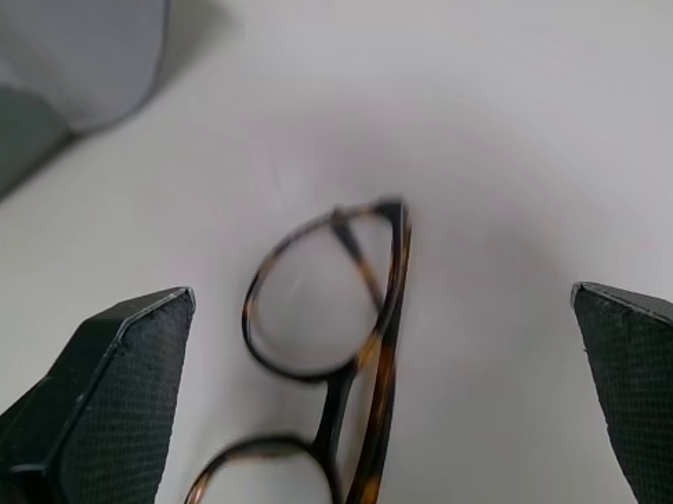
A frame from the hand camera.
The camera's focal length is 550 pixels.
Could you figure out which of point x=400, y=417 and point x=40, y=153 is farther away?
point x=40, y=153
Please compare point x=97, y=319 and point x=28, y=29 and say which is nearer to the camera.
point x=97, y=319
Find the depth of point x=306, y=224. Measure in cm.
16.5 centimeters
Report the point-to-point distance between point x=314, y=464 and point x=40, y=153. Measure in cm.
12.8 centimeters
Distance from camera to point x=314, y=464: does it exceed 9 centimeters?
yes
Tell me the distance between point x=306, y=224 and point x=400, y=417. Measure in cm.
6.2 centimeters
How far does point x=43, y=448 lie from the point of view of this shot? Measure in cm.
5.6 centimeters
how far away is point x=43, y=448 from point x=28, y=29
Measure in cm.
18.8 centimeters
